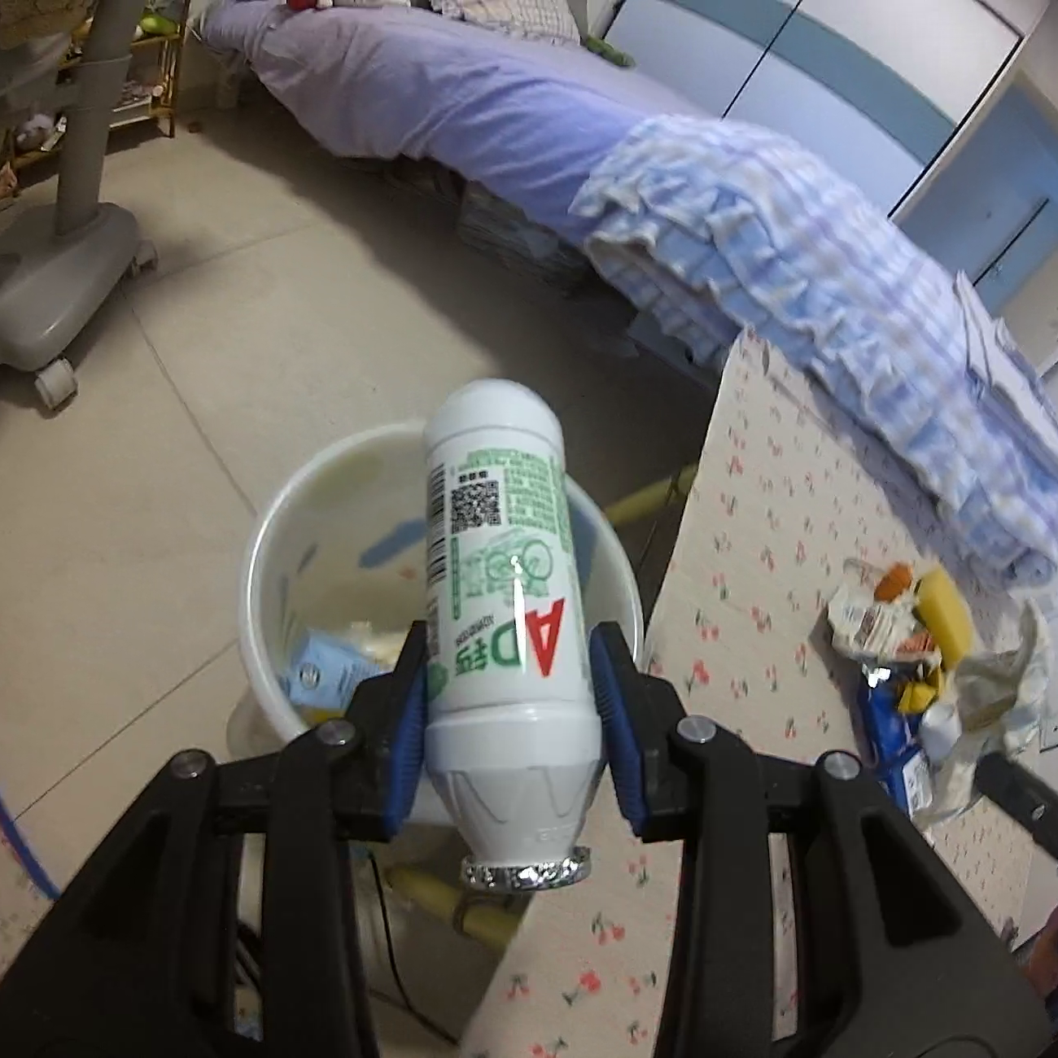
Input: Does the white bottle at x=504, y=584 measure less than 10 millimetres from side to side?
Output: Nope
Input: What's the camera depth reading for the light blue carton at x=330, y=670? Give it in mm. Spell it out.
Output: Two hundred twenty-eight millimetres
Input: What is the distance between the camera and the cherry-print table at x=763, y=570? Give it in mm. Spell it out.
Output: Two hundred eighty millimetres
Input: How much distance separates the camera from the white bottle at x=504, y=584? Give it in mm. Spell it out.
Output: Ninety-three millimetres
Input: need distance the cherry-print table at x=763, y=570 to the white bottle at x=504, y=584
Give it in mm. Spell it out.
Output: Two hundred forty-four millimetres
